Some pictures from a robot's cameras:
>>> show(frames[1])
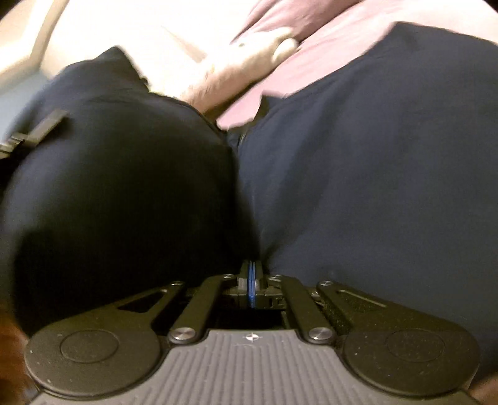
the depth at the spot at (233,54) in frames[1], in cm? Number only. 55.4
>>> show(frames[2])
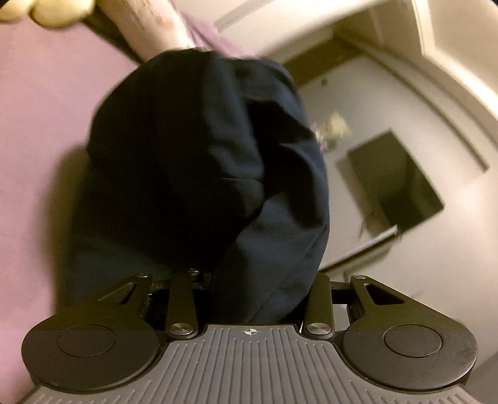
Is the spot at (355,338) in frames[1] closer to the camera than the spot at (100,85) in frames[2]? yes
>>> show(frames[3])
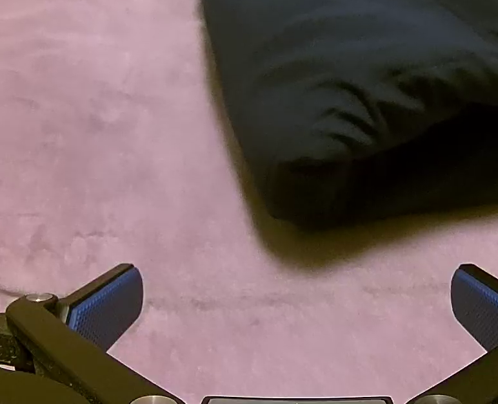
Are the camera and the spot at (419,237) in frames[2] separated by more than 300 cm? no
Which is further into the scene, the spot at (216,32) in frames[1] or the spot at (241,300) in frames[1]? spot at (216,32) in frames[1]
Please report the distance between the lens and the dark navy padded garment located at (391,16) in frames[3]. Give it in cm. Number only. 22.4
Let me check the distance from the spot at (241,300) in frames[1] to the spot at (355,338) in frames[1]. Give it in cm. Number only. 5.5
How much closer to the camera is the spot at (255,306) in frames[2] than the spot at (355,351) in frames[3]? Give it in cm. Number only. 15.5
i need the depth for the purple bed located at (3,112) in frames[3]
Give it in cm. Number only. 37.4
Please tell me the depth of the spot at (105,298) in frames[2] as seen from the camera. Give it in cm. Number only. 7.1
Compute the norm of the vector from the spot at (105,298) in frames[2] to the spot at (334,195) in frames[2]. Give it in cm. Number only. 219.4
